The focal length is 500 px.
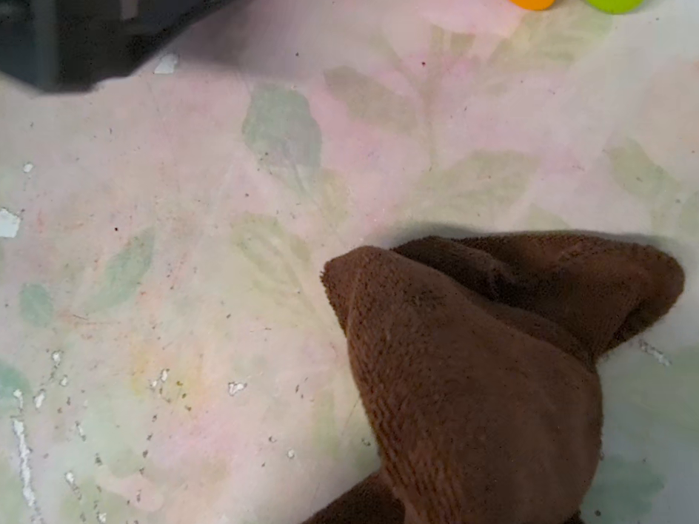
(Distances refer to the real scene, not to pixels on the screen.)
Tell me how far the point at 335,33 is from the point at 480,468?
0.189 metres

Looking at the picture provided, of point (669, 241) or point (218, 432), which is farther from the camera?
point (218, 432)

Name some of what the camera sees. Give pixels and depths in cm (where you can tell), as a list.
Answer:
- floral desk (35, 309): 23.4 cm
- crumpled brown terry cloth (483, 364)

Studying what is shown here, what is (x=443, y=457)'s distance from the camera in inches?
3.22

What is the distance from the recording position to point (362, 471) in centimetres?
17.6

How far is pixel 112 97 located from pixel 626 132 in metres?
0.223

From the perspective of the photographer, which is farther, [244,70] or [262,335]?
[244,70]

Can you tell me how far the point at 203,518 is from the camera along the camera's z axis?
7.51 inches

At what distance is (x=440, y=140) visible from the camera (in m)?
0.194

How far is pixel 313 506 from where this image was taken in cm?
17.8

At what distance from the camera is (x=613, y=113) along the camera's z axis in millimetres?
175

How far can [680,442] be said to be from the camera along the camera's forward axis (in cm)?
14.5

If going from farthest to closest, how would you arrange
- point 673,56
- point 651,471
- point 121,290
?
point 121,290, point 673,56, point 651,471

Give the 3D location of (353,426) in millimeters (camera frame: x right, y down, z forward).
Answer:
(3, 55, 180)

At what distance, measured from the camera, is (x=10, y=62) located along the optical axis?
14.1cm

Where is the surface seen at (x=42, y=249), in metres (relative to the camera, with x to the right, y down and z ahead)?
(-0.127, -0.005, 0.241)

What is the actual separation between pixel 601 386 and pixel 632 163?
0.252 ft

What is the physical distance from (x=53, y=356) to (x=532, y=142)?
206 millimetres
